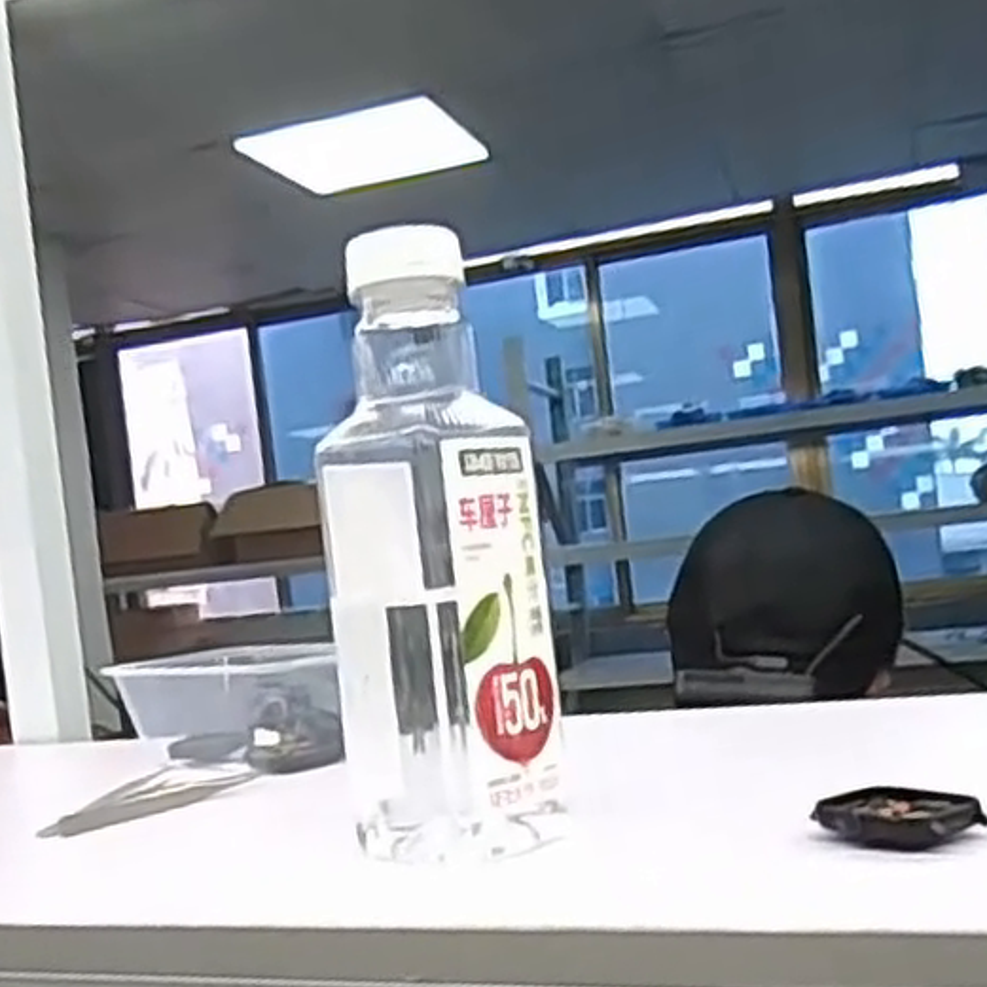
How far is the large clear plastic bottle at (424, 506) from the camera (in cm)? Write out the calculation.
Endpoints: (397, 225), (467, 853)
Actual size ≈ 22.2 cm
Size in the image = √((467 − 397)² + (853 − 225)²) = 632 px
Focal length ≈ 1250 px
Depth = focal length × actual size / size in the image = 1250 × 22.2 / 632 = 43.9 cm
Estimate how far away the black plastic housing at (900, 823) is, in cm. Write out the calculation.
Endpoints: (811, 814), (986, 825)
Actual size ≈ 5.6 cm
Size in the image = √((986 − 811)² + (825 − 814)²) = 175 px
Depth = focal length × actual size / size in the image = 1250 × 5.6 / 175 = 40.0 cm
